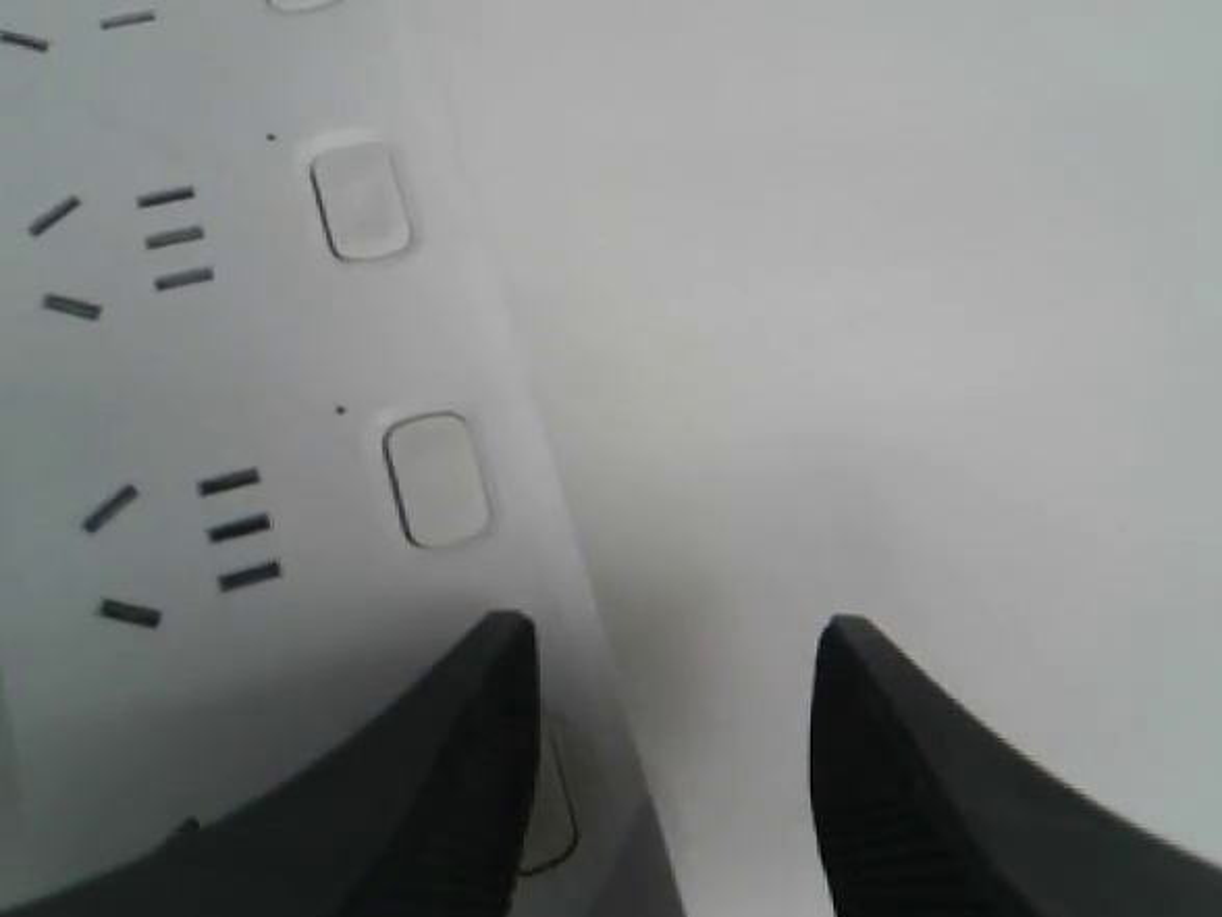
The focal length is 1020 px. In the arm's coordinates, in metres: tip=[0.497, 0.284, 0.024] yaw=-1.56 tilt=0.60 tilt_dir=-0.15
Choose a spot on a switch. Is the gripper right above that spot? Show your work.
Switch: pixel (551, 799)
Going straight down, the gripper lands at: (640, 733)
Error right in the image ≈ -0.013 m
Error up in the image ≈ -0.008 m
Image right, in the arm's axes = (cos(yaw), sin(yaw)) = (cos(-1.56), sin(-1.56)) = (0.011, -1.000)
Image up, in the arm's axes = (-sin(yaw), cos(yaw)) = (1.000, 0.011)
Move = error right * image right + error up * image up = -0.013 * (0.011, -1.000) + (-0.008) * (1.000, 0.011) = (-0.008, 0.013) m
Goal = tip + move = (0.497, 0.284) + (-0.008, 0.013) = (0.489, 0.297) m
Length of the move = sqrt((-0.008)^2 + 0.013^2) = 0.015 m
Lined up (within 0.02 m)? 0.015 < 0.02, so yes
